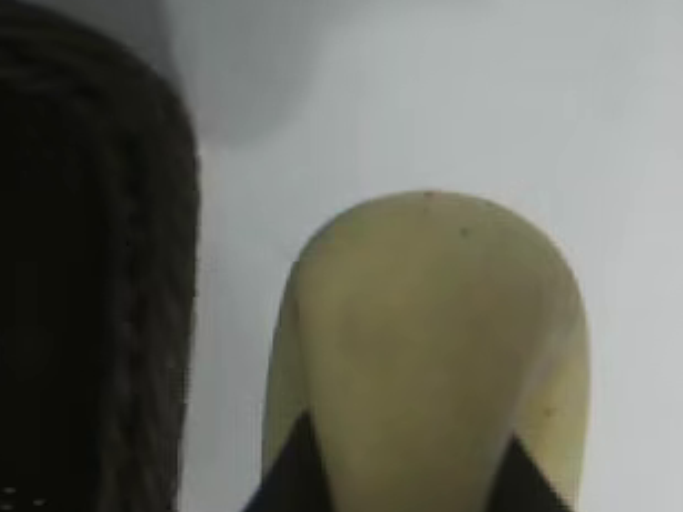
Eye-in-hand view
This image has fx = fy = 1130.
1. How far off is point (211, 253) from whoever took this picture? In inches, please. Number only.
12.1
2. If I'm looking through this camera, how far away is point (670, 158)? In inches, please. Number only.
11.1
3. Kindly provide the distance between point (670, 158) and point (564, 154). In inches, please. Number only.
1.0
